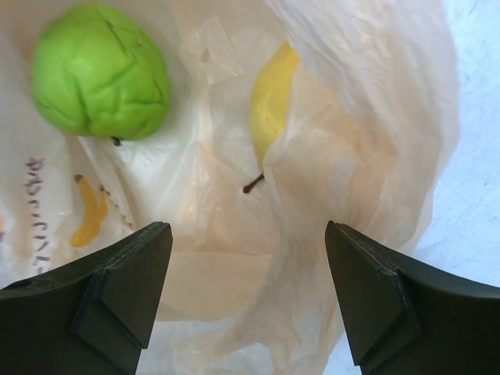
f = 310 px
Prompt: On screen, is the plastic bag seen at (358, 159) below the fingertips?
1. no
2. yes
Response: 1. no

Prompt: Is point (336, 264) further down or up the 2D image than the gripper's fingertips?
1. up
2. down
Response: 2. down

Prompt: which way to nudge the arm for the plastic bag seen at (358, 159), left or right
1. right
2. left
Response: 1. right

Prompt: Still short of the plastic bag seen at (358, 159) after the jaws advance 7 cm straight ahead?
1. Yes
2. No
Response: 2. No

